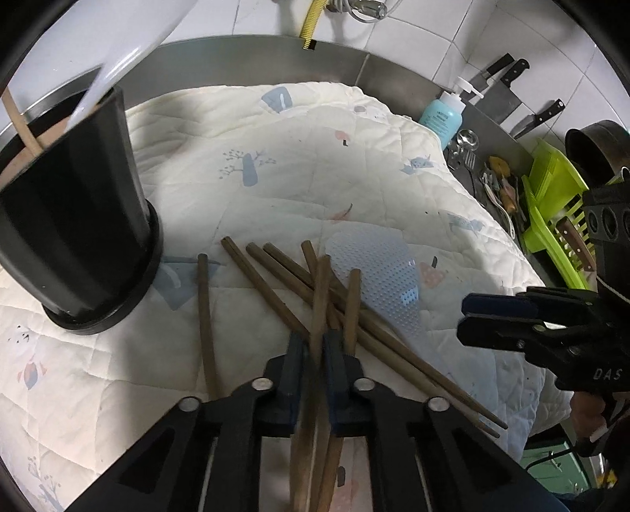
How much farther the blue pump bottle seen at (443, 115) is than the cream quilted cloth seen at (275, 157) from the camera: 9 centimetres.
How much farther the single brown chopstick seen at (319, 299) is than the spot at pixel (410, 430) from the camera: 7 centimetres.
How much farther the spot at pixel (484, 152) is than the spot at pixel (380, 89) from the camera: 10 centimetres.
Between the spot at pixel (492, 236) and the translucent rice paddle seen at (378, 283), the one that lies farther from the camera is the spot at pixel (492, 236).
